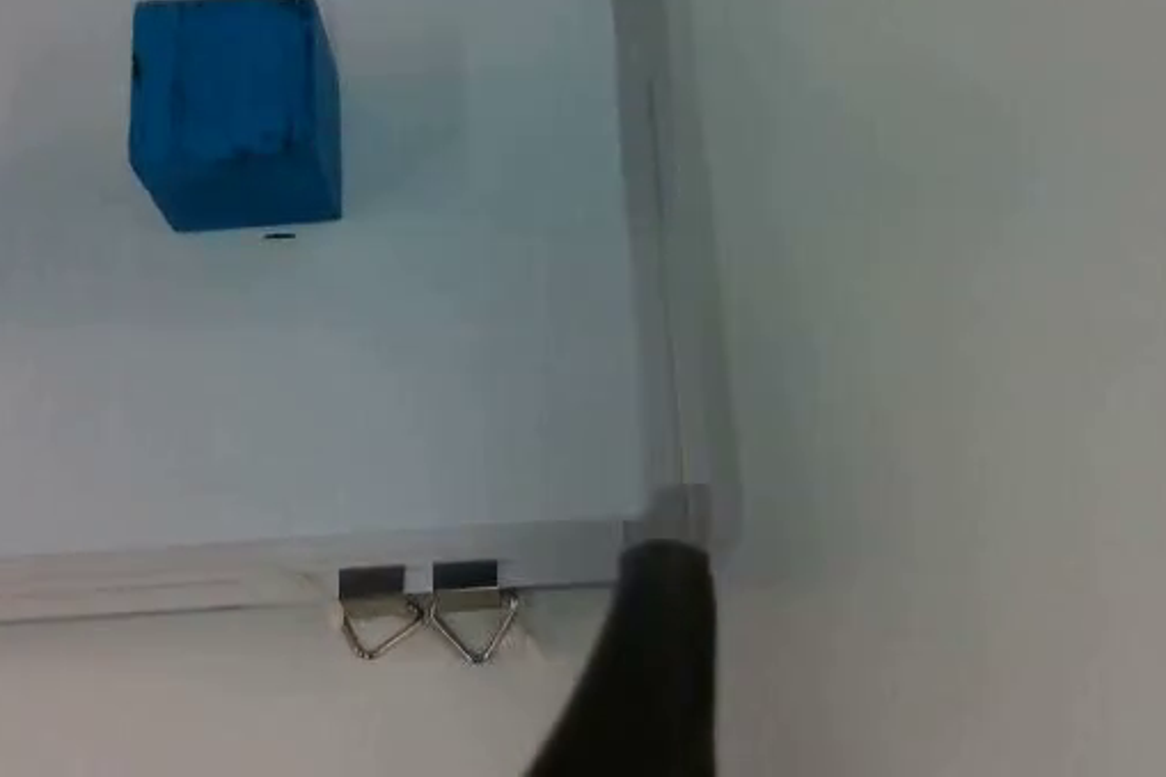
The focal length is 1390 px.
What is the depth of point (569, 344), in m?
0.394
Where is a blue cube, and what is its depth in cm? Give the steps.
Pixel: (232, 113)
Endpoints: (132, 118), (340, 108)
Size in pixels = √((340 − 132)² + (118 − 108)²) = 208 px
Physical size ≈ 5.9 cm
Depth = focal length × physical size ÷ size in pixels = 1390 × 5.9 ÷ 208 = 39.4 cm
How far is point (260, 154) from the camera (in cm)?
36.3
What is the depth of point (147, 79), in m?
0.366
